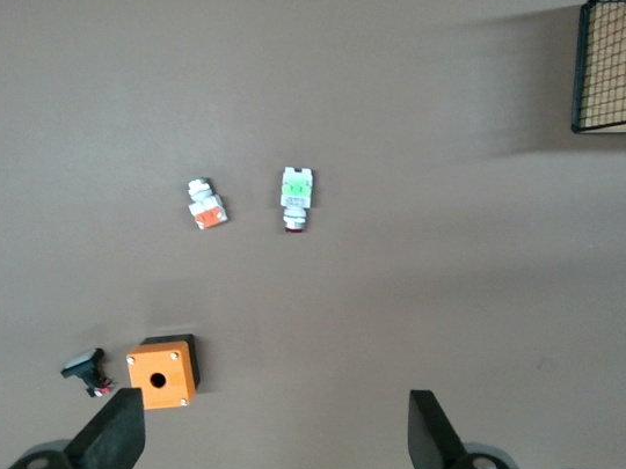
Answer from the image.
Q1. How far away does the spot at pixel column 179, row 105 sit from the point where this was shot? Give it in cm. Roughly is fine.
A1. 59 centimeters.

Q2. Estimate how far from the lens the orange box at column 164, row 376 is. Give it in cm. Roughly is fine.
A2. 58 centimeters.

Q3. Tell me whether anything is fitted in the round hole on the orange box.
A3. No, the round hole looks empty.

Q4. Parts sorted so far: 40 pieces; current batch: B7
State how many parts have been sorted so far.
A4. So far, 40 pieces have been sorted.

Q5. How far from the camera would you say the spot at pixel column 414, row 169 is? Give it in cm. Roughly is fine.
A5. 60 centimeters.

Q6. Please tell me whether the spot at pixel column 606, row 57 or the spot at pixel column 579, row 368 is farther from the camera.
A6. The spot at pixel column 579, row 368.

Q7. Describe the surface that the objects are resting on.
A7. They are on a smooth, plain grey-brown surface.

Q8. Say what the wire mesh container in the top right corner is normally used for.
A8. It is normally used for holding or storing items.

